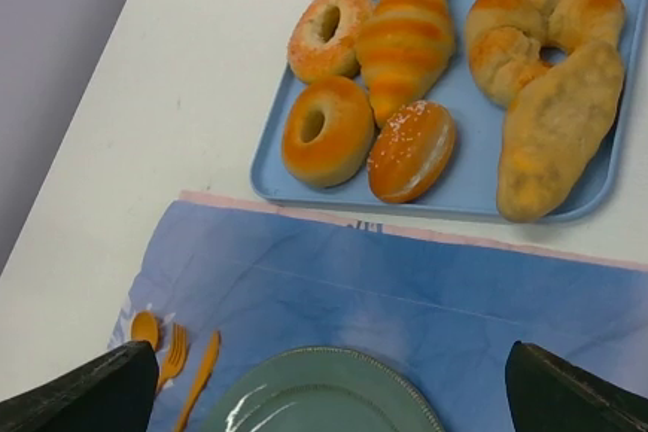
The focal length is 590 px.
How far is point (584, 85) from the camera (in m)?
0.371
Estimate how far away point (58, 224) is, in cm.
69.0
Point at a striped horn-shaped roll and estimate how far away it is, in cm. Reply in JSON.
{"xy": [402, 36], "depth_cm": 45.9}
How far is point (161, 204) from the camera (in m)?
0.608
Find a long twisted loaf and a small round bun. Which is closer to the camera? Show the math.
Long twisted loaf: at (559, 124), depth ≈ 36.9 cm
Small round bun: at (411, 151), depth ≈ 42.3 cm
Comparison: 36.9 < 42.3
Answer: long twisted loaf
